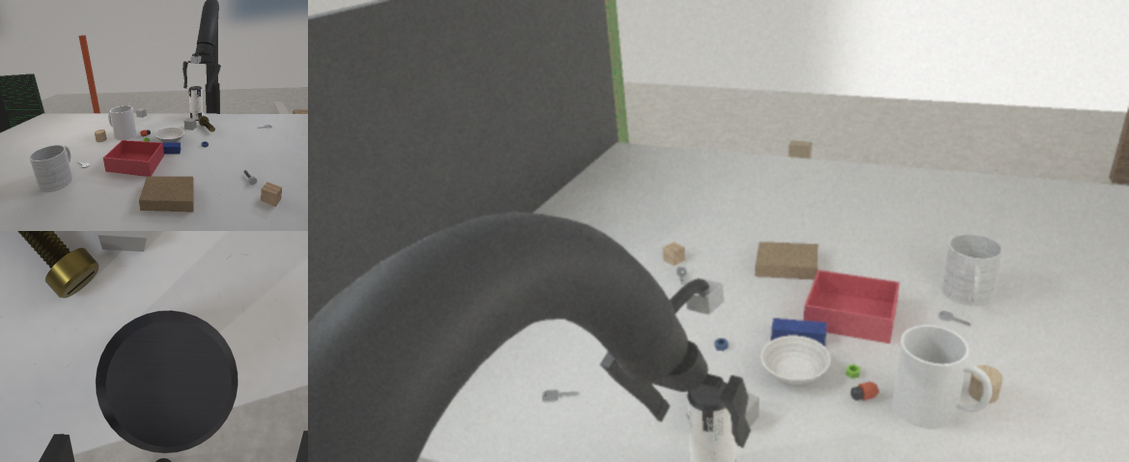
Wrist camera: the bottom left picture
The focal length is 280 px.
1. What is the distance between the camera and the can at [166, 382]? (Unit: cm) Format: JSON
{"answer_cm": 10}
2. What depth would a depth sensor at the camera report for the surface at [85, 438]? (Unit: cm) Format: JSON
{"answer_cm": 23}
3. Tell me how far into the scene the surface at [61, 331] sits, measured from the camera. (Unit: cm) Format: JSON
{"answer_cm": 22}
